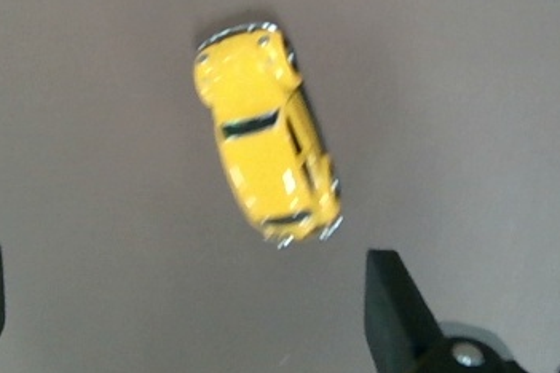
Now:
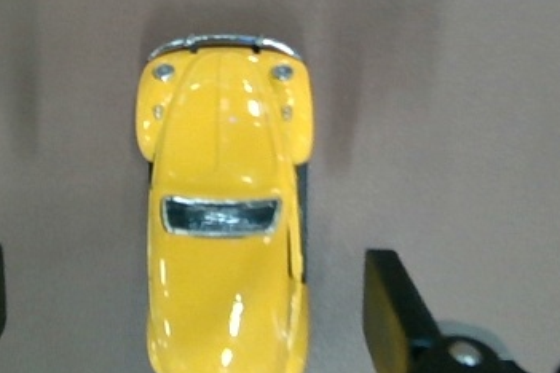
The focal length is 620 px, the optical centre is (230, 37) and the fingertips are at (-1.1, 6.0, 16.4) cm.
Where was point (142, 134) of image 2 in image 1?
[202, 95]
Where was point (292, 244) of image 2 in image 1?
[296, 130]
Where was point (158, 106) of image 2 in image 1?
[207, 77]
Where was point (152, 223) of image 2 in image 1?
[218, 139]
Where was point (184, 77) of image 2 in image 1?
[215, 58]
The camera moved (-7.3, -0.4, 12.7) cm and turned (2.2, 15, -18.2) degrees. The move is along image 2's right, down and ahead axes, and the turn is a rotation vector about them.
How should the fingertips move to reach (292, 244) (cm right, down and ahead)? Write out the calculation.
Same point in image 1: (296, 130)
Lens distortion: small
With the camera's turn undone = (296, 130) rotated by (-2.2, -15, 18.2) degrees = (98, 146)
Disparity in x = 98 − 292 = -194 px
Pixels from centre = 98 − 230 = -132 px
Depth = (focal length × move right − pixels from centre × move ahead) / disparity = (620 × (-7.3) − (-132) × 12.7) / (-194) = (-4526 − (-1676.4)) / (-194) = -2849.6 / (-194) = 14.7 cm
Right of the camera = (x − centre x) × depth / focal length = (292 − 230) × 14.7 / 620 = 1.5 cm
Down from the camera = (y − centre y) × depth / focal length = (244 − 37) × 14.7 / 620 = 4.9 cm
Offset = (right, down, depth) − fingertips = (1.5, 4.9, 14.7) − (-1.1, 6.0, 16.4) = (2.6, -1.1, -1.7) cm
Would the fingertips close on that exact spot? maybe
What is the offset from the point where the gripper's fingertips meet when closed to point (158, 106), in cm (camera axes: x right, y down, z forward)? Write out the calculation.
Same point in image 1: (207, 77)
Lens distortion: small
With the camera's turn undone = (207, 77) rotated by (-2.2, -15, 18.2) degrees = (25, 67)
Disparity in x = 25 − 158 = -133 px
Pixels from centre = 25 − 230 = -205 px
Depth = (focal length × move right − pixels from centre × move ahead) / disparity = (620 × (-7.3) − (-205) × 12.7) / (-133) = (-4526 − (-2603.5)) / (-133) = -1922.5 / (-133) = 14.5 cm
Right of the camera = (x − centre x) × depth / focal length = (158 − 230) × 14.5 / 620 = -1.7 cm
Down from the camera = (y − centre y) × depth / focal length = (106 − 37) × 14.5 / 620 = 1.6 cm
Offset = (right, down, depth) − fingertips = (-1.7, 1.6, 14.5) − (-1.1, 6.0, 16.4) = (-0.6, -4.4, -1.9) cm
Would the fingertips close on that exact spot? no
